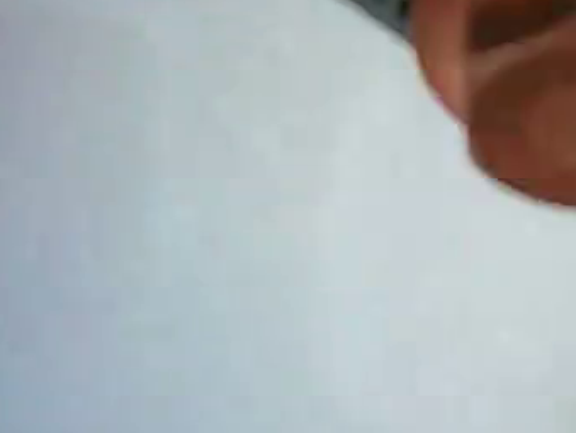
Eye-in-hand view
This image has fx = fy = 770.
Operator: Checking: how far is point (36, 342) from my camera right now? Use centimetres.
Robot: approximately 20.1 cm
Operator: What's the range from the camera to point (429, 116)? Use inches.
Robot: approximately 5.2 in
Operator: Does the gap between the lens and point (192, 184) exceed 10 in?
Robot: no
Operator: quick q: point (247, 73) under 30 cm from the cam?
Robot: yes
